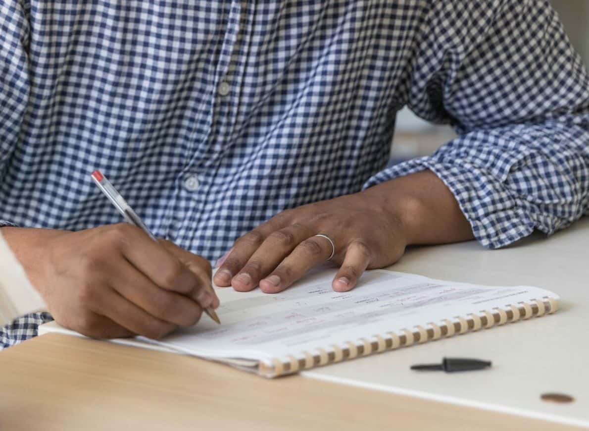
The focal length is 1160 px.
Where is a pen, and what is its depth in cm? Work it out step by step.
Position in the image: (131, 217)
Edges: (93, 172), (220, 323)
Size in the image = sqrt((220 - 93)^2 + (323 - 172)^2) = 197 px
True size ≈ 14.3 cm
Distance from the camera = focal length * true size / size in the image = 1160 * 14.3 / 197 = 84.2 cm
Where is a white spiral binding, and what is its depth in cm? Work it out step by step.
Position in the image: (411, 337)
Edges: (260, 370), (557, 304)
Size in the image = sqrt((557 - 260)^2 + (370 - 304)^2) = 304 px
True size ≈ 20.3 cm
Distance from the camera = focal length * true size / size in the image = 1160 * 20.3 / 304 = 77.5 cm
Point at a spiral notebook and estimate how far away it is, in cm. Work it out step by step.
Position in the image: (343, 318)
Edges: (39, 332), (555, 297)
Size in the image = sqrt((555 - 39)^2 + (332 - 297)^2) = 517 px
True size ≈ 36.1 cm
Distance from the camera = focal length * true size / size in the image = 1160 * 36.1 / 517 = 81.0 cm
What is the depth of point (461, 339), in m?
0.795
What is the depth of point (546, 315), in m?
0.847
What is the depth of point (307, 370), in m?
0.743
